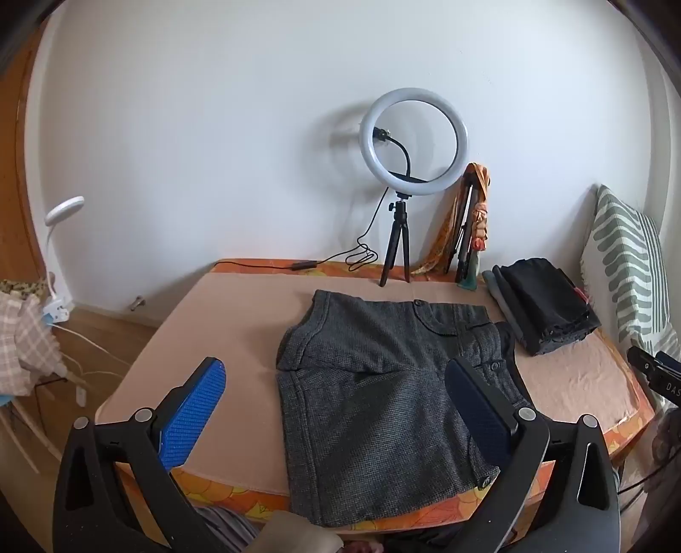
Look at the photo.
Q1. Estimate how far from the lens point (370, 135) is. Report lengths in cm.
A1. 50.0 centimeters

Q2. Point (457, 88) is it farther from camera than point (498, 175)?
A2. No

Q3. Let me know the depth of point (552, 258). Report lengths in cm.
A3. 69.6 centimeters

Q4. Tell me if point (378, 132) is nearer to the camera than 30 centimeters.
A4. No

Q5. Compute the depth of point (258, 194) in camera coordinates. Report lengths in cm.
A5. 66.8 centimeters

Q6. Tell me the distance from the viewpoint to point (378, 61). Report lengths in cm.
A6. 46.5 centimeters

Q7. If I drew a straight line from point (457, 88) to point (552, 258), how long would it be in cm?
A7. 65.6 centimeters

